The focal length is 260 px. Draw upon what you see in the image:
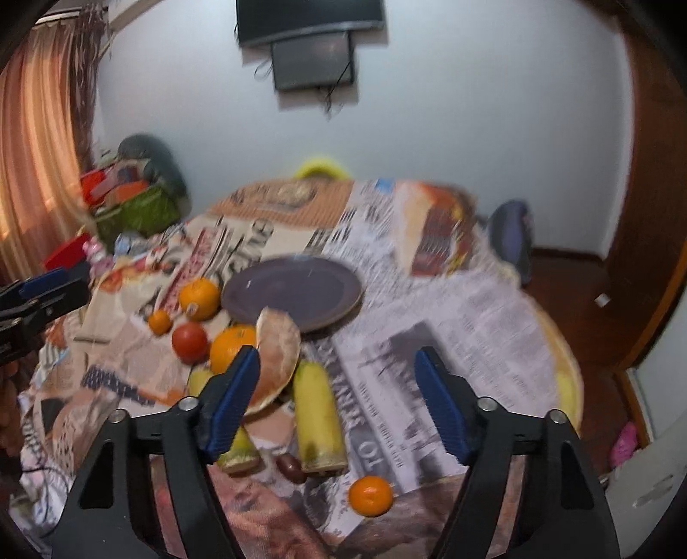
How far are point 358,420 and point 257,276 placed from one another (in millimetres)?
270

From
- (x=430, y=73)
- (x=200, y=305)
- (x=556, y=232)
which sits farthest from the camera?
(x=556, y=232)

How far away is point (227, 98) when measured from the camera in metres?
1.121

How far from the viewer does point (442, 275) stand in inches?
14.96

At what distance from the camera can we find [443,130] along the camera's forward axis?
3.632 ft

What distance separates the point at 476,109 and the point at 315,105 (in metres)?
0.834

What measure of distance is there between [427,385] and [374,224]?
447 millimetres

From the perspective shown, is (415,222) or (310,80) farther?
(310,80)

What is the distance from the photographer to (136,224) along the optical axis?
1197mm

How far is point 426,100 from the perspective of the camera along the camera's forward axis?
103.2 centimetres

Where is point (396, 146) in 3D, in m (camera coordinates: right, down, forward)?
(0.314, -0.709, 1.210)

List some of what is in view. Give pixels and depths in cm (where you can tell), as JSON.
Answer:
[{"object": "small dark fruit", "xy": [291, 468], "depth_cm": 17.6}, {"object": "newspaper-print tablecloth", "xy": [472, 327], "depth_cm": 29.4}, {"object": "small mandarin", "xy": [370, 496], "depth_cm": 14.6}, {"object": "orange", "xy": [232, 347]}]

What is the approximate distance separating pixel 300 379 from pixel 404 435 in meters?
0.110

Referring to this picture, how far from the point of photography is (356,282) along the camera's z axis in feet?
1.225

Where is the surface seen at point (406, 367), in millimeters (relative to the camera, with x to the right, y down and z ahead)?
(75, 87, 265)

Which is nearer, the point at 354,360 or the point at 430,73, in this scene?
the point at 354,360

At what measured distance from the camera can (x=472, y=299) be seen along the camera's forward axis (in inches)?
12.92

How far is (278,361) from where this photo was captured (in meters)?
0.235
